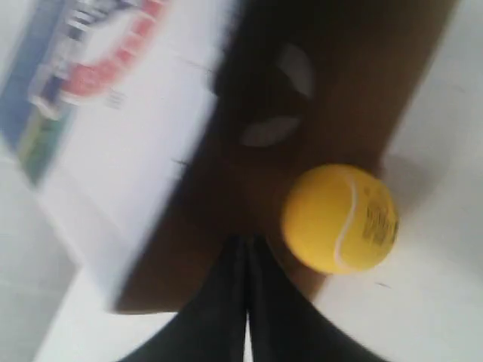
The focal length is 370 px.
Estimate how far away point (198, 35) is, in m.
0.150
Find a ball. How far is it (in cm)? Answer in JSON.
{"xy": [339, 219], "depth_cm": 17.2}
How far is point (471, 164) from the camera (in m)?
0.203
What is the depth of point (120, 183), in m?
0.158
